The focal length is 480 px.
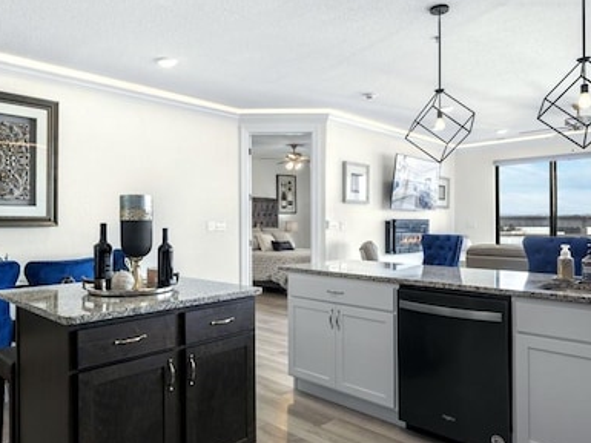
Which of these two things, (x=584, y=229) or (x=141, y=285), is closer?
(x=141, y=285)

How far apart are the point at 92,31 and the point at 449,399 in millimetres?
3319

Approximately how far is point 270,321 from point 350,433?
9.91 feet

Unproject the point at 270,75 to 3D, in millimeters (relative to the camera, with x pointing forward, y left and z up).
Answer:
(4495, 241, 1376)

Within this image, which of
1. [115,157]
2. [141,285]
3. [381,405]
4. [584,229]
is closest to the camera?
[141,285]

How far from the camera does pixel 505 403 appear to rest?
2.36 metres

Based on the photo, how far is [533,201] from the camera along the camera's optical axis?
28.4 feet

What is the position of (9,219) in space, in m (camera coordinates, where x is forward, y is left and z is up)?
(3.86, 2.38, 0.01)

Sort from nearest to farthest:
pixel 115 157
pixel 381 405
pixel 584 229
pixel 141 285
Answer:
pixel 141 285 → pixel 381 405 → pixel 115 157 → pixel 584 229

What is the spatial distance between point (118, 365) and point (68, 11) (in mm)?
2414

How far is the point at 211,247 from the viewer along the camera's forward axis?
5.48 metres

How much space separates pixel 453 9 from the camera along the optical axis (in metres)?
3.12

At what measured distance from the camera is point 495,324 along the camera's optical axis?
7.81ft

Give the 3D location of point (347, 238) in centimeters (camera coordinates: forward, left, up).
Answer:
(654, -70, -23)

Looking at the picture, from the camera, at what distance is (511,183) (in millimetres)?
8782

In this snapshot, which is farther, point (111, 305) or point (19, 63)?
point (19, 63)

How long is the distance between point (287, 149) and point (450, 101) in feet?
15.2

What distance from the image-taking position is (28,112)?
3.98 m

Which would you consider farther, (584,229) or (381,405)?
(584,229)

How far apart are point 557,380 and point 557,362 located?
83 mm

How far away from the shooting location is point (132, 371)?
1.80 m

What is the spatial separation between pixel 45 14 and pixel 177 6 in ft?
2.92

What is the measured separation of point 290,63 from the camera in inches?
164
